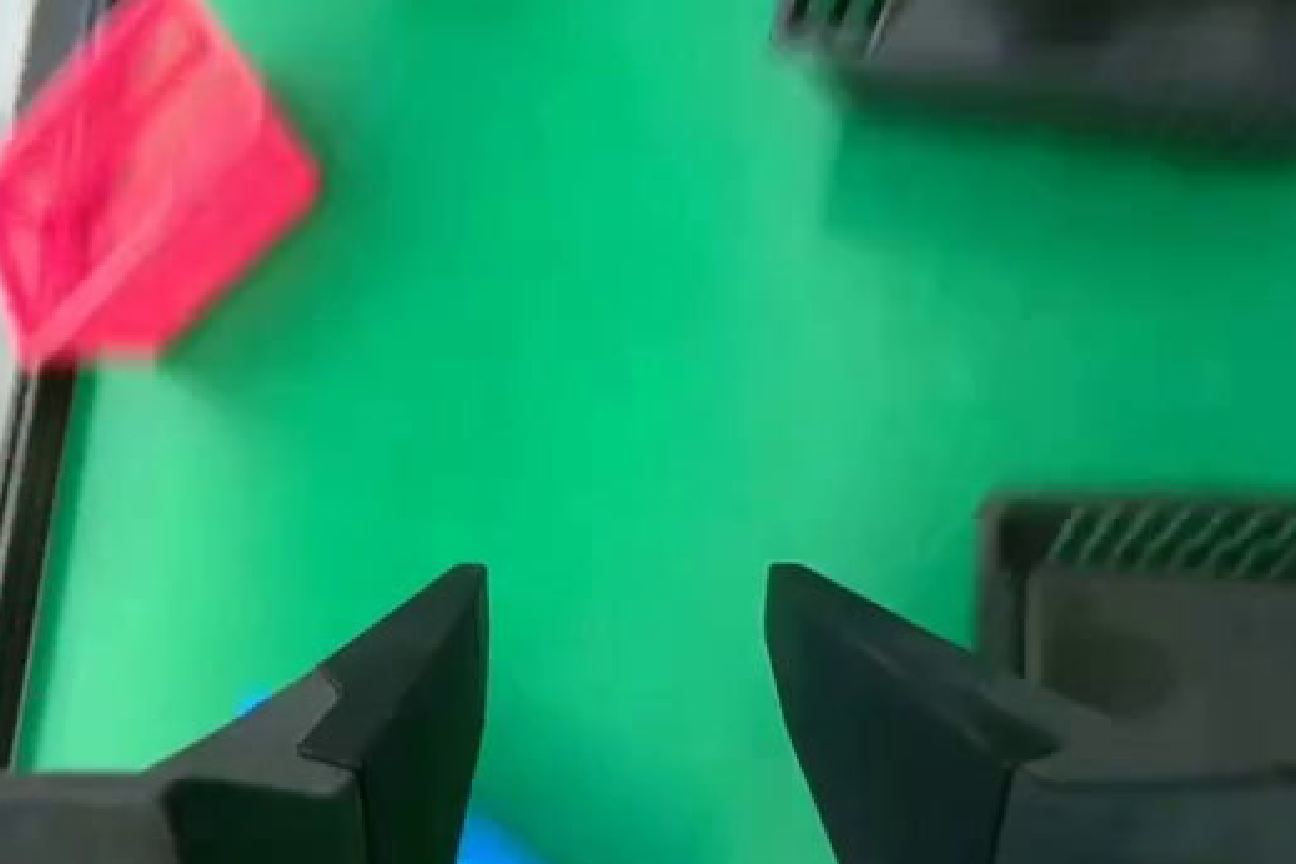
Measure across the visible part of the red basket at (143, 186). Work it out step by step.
True span ≈ 12.2 cm
Edge pixels: (35, 102), (219, 293)
Apparent span = √((219 − 35)² + (293 − 102)²) = 265 px
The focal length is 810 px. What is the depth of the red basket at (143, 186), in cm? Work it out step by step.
Distance = focal length × true span / apparent span = 810 × 12.2 / 265 = 37.3 cm
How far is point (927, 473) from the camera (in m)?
0.25
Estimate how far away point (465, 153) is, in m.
0.34
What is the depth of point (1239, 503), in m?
0.18
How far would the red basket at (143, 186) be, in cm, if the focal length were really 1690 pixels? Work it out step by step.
Distance = focal length × true span / apparent span = 1690 × 12.2 / 265 = 77.8 cm
